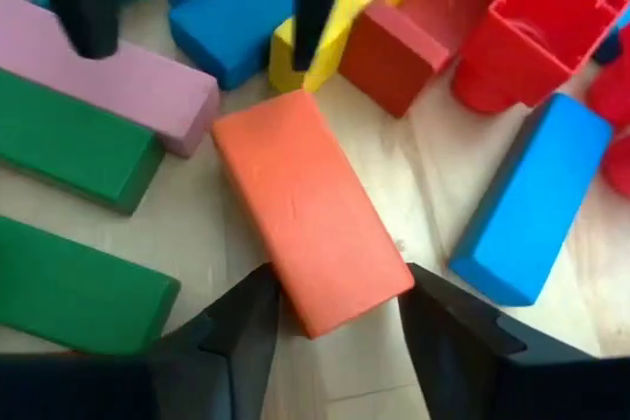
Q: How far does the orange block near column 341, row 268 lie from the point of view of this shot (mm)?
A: 90 mm
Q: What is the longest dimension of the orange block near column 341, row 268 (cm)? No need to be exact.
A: 6 cm
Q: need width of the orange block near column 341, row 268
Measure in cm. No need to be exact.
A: 3 cm
